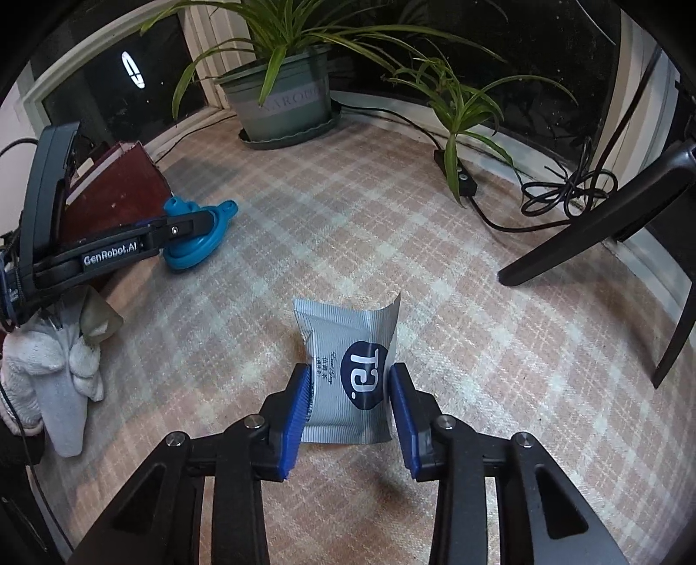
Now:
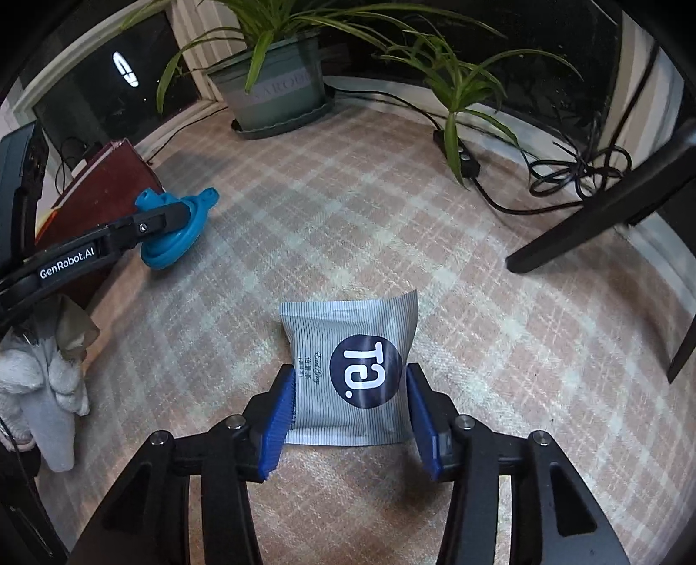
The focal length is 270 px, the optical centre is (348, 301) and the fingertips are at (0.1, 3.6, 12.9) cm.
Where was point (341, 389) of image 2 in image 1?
[348, 390]
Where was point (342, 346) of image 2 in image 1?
[350, 350]
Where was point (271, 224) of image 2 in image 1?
[280, 235]
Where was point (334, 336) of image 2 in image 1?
[345, 340]
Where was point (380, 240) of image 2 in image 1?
[382, 253]
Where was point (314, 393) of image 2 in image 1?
[328, 393]
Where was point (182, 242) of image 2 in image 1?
[205, 247]
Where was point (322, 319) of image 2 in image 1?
[337, 322]
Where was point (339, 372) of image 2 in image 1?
[347, 374]
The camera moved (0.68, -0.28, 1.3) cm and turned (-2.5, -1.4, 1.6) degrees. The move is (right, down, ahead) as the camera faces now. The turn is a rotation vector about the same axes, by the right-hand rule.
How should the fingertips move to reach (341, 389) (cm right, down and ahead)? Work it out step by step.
Match in image 1: (348, 390)
Lens distortion: small
Corrected for the turn = (348, 390) rotated by (2.5, 1.4, -1.6) degrees = (357, 377)
Shift in x = 357 - 341 = 16 px
Pixels from centre = 357 - 348 = 9 px
Depth = (focal length · move right - pixels from centre · move ahead) / shift = (270 · 0.68 - 9 · 1.3) / 16 = (183.6 - 11.7) / 16 = 171.9 / 16 = 10.7 cm
Right of the camera ≈ -0.3 cm
Down from the camera ≈ 3.7 cm
Offset = (right, down, depth) - fingertips = (-0.3, 3.7, 10.7) - (0.1, 3.6, 12.9) = (-0.4, 0.1, -2.2) cm
Is that point where the fingertips would close? yes
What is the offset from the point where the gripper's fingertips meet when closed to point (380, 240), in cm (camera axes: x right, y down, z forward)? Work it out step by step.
Match in image 1: (382, 253)
Lens distortion: small
Corrected for the turn = (382, 253) rotated by (2.5, 1.4, -1.6) degrees = (388, 240)
Shift in x = 388 - 380 = 8 px, too small to triangulate
Estimated depth ≈ 16.7 cm
Right of the camera = (x - centre x) · depth / focal length = (380 - 348) · 16.7 / 270 = 2.0 cm
Down from the camera = (y - centre y) · depth / focal length = (240 - 301) · 16.7 / 270 = -3.8 cm
Offset = (right, down, depth) - fingertips = (2.0, -3.8, 16.7) - (0.1, 3.6, 12.9) = (1.9, -7.4, 3.8) cm
Is that point where the fingertips would close? no
